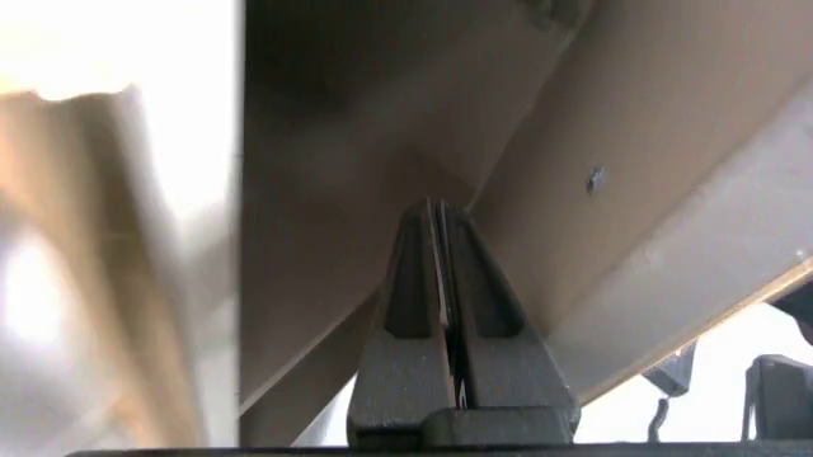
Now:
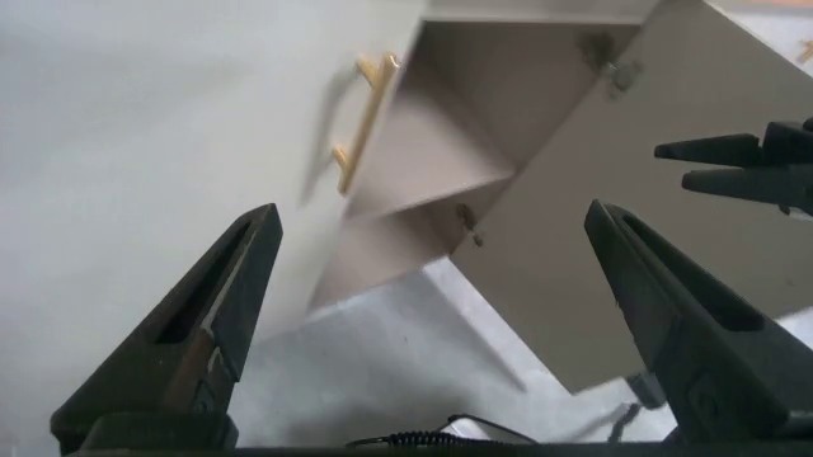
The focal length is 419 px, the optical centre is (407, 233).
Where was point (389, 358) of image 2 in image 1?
out of view
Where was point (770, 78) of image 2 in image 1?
out of view
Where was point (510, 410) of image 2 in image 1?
out of view
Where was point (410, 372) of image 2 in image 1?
out of view
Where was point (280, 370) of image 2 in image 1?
out of view
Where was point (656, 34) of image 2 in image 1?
out of view
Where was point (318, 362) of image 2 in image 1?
out of view
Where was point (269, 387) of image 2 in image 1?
out of view
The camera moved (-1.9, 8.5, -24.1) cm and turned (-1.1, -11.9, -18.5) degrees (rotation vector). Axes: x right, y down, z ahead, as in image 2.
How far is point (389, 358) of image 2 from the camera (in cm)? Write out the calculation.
In image 1: out of view, so can't triangulate
Estimated depth ≈ 89.3 cm
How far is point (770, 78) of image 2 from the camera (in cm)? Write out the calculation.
In image 1: out of view, so can't triangulate
Estimated depth ≈ 45.6 cm
